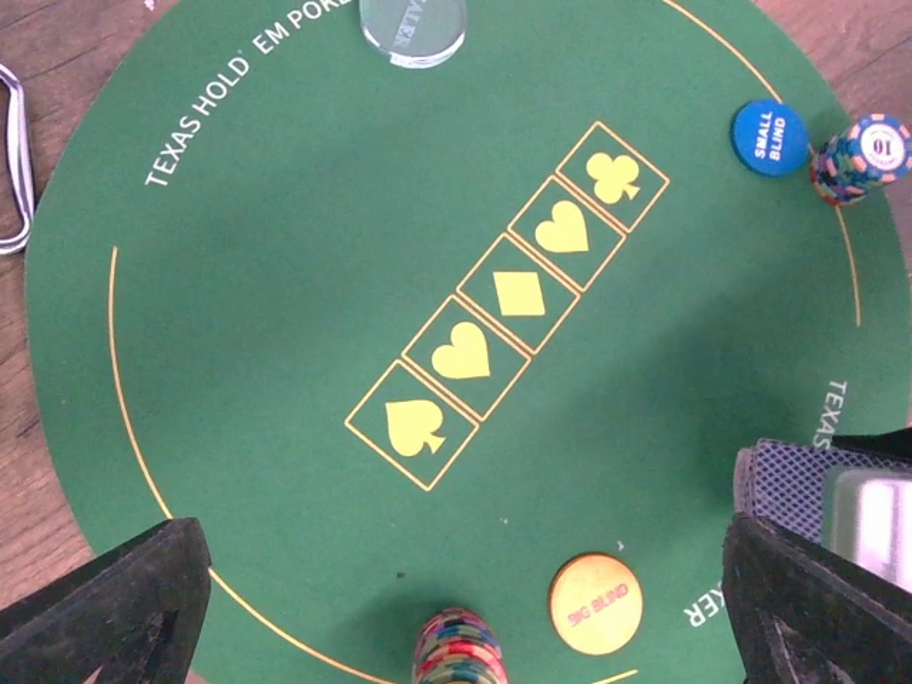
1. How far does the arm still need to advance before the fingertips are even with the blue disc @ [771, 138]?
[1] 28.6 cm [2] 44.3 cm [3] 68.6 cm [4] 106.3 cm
[1] 28.6 cm
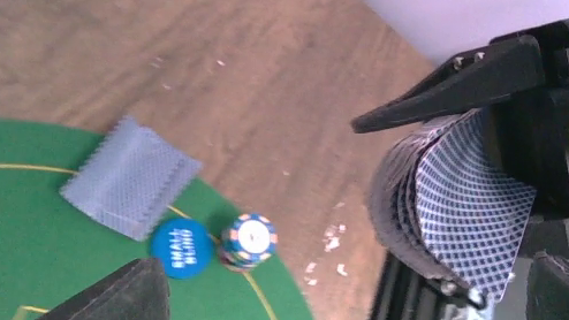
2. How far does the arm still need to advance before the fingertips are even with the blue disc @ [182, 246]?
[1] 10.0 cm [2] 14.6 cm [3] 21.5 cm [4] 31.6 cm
[3] 21.5 cm
